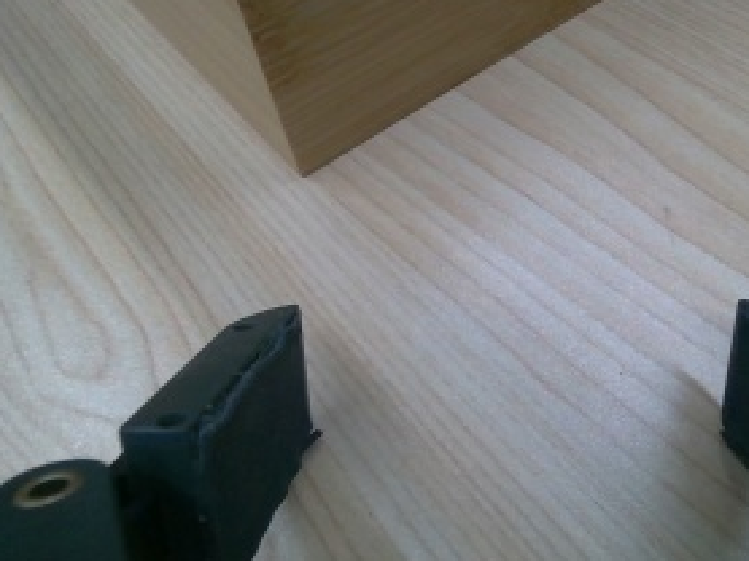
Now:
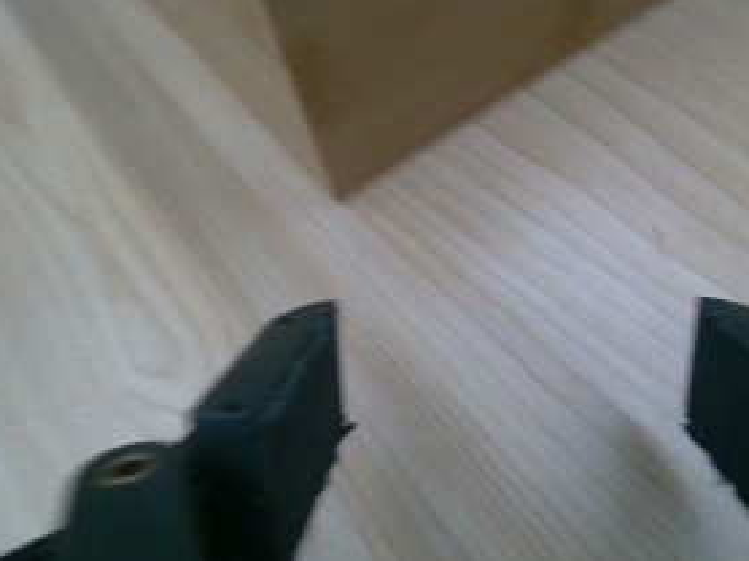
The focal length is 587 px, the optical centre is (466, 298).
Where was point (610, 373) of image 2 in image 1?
[619, 368]
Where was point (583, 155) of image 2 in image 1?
[579, 125]
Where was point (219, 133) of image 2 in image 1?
[166, 99]
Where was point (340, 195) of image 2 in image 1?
[306, 170]
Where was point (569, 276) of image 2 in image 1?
[569, 259]
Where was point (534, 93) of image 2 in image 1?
[524, 59]
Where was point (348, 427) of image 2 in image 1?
[314, 435]
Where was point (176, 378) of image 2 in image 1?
[109, 380]
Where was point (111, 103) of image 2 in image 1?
[39, 65]
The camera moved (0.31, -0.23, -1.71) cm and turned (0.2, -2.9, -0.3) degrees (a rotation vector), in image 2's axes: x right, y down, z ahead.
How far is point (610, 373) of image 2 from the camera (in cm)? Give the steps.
Match in image 1: (619, 368)
Lens distortion: small
Without the rotation = (619, 368) rotated by (-0.2, 2.9, 0.3) degrees = (651, 372)
Parallax in x = 651 - 610 = 41 px
Pixels from centre = 651 - 466 = 185 px
Depth = (focal length · move right - pixels from centre · move ahead) / parallax = (587 · 0.31 - 185 · (-1.71)) / 41 = (181.97 - (-316.35)) / 41 = 498.32 / 41 = 12.2 cm
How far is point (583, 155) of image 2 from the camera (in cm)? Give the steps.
Match in image 1: (579, 125)
Lens distortion: small
Without the rotation = (579, 125) rotated by (-0.2, 2.9, 0.3) degrees = (611, 126)
Parallax in y = 126 - 155 = -29 px
Pixels from centre = 126 - 298 = -172 px
Depth = (focal length · move down - pixels from centre · move ahead) / parallax = (587 · (-0.23) - (-172) · (-1.71)) / (-29) = (-135.01 - 294.12) / (-29) = -429.13 / (-29) = 14.8 cm
